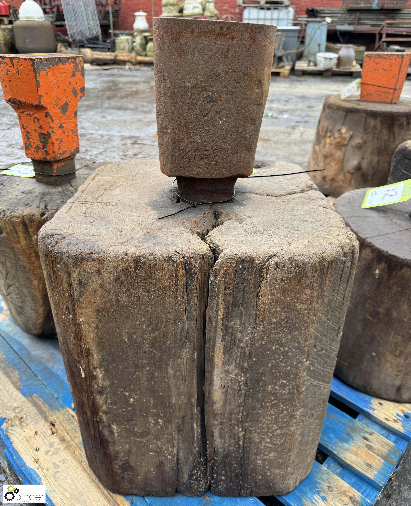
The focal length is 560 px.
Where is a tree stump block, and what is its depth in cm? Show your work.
Location: (173, 332)
Endpoints: (158, 163), (221, 494)
Span in the image = sqrt((221 - 158)**2 + (494 - 163)**2) = 337 px
True span ~ 52.0 cm
Distance = focal length * true span / span in the image = 560 * 52.0 / 337 = 86.4 cm
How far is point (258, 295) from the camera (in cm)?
81.0
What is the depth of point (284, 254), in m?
0.792
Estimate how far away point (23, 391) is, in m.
1.117
